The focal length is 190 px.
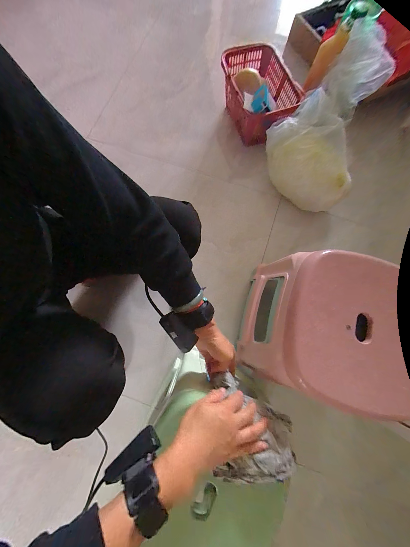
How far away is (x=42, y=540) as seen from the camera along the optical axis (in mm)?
197

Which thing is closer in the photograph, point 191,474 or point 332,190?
point 191,474

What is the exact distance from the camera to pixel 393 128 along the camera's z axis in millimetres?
847

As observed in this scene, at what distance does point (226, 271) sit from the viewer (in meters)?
0.665

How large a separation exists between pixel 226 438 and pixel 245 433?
37 mm

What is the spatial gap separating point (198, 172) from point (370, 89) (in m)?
0.568

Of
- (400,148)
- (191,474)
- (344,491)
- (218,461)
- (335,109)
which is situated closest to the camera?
(191,474)

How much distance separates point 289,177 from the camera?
2.128 feet

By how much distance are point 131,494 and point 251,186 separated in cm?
79.7

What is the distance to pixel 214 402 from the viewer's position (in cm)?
31.0

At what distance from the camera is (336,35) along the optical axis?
0.577m

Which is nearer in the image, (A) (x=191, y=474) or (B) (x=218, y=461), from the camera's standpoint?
(A) (x=191, y=474)

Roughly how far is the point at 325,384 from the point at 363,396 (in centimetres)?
6.0

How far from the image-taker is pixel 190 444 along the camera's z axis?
10.19 inches

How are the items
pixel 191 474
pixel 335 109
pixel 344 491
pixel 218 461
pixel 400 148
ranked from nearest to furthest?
pixel 191 474 → pixel 218 461 → pixel 344 491 → pixel 335 109 → pixel 400 148

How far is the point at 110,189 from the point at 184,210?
6.57 inches

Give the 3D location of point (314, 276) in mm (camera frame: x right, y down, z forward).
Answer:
(196, 5, 346)

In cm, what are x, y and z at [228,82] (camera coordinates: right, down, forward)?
(8.2, -66.2, 67.3)

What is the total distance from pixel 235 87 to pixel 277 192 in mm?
371

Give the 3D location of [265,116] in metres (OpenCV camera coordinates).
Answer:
(0.196, -0.507, 0.626)

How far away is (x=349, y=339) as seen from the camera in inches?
12.89

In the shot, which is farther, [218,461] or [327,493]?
[327,493]

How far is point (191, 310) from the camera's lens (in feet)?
1.108
